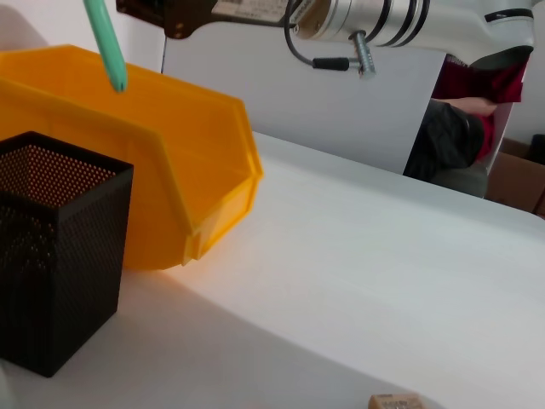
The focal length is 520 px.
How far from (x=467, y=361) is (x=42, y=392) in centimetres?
29.4

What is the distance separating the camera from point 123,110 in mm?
490

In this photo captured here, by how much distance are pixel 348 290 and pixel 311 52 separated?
43.9 cm

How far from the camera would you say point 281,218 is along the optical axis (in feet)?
1.78

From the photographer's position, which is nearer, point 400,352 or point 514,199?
point 400,352

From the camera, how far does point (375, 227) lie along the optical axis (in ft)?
1.88

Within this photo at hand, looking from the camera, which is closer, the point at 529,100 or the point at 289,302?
the point at 289,302

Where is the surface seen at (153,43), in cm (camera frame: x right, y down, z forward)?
(-17.1, -24.7, 79.0)

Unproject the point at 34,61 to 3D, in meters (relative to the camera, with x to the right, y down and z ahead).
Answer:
(-0.205, -0.128, 0.463)

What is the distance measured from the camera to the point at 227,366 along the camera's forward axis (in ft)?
1.09

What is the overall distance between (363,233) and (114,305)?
0.29 m

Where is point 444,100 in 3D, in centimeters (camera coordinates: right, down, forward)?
(72.8, -44.1, 214.9)

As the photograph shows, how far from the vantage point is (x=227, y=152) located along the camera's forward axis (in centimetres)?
47.0

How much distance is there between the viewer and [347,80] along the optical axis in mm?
770

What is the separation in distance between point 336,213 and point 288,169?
11.9 cm

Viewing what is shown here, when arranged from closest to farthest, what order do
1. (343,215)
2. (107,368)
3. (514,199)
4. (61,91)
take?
(107,368)
(61,91)
(343,215)
(514,199)

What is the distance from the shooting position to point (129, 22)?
0.71 meters

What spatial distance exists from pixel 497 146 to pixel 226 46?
1.73 metres

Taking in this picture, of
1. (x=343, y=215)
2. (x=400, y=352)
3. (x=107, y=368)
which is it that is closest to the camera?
(x=107, y=368)

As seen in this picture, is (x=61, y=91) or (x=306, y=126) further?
(x=306, y=126)

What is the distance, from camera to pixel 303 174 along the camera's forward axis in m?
0.67

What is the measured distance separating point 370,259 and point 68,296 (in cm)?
30.3

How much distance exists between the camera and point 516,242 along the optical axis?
620mm
